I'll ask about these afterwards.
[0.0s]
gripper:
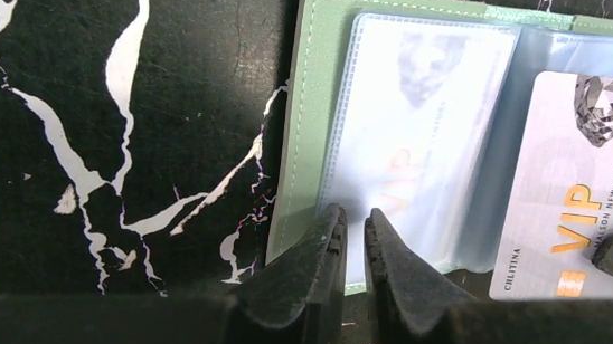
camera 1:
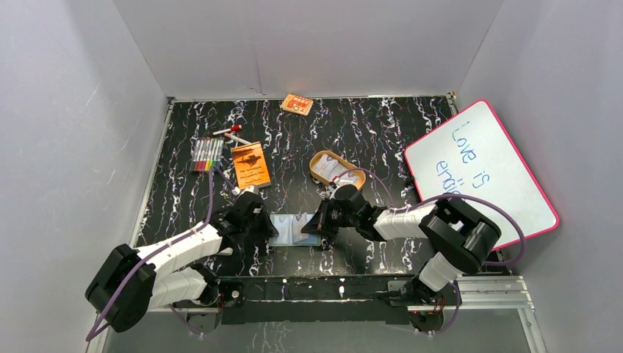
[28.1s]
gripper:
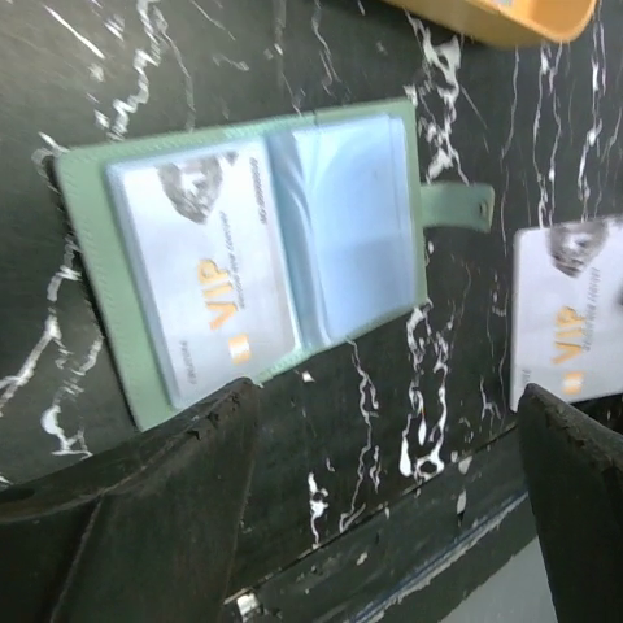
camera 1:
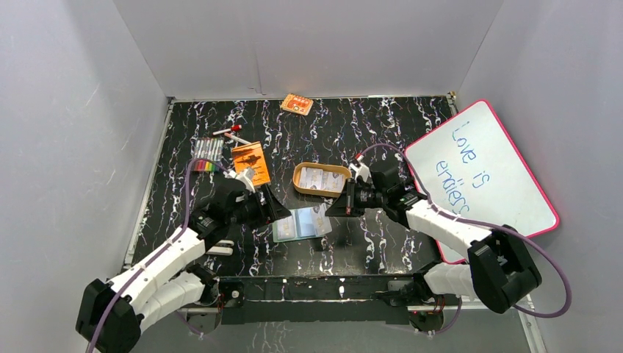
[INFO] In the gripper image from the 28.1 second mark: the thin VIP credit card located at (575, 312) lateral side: Right.
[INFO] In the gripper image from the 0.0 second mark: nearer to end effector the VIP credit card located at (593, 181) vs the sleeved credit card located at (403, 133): The sleeved credit card.
